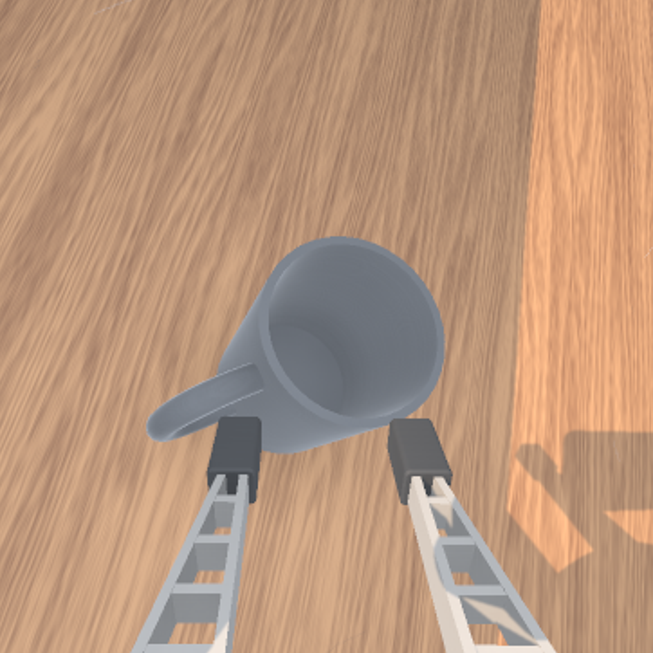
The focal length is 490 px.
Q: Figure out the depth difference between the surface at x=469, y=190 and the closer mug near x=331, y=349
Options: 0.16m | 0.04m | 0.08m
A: 0.08m
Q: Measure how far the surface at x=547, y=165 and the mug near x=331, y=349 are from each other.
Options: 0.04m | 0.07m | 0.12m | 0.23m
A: 0.23m
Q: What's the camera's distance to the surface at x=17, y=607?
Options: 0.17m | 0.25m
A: 0.17m
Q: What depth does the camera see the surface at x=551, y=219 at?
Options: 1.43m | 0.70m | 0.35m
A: 0.35m
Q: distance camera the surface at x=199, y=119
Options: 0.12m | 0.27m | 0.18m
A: 0.27m
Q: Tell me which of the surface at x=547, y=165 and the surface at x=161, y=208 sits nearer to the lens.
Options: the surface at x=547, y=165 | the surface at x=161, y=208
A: the surface at x=161, y=208
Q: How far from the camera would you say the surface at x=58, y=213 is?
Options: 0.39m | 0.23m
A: 0.23m
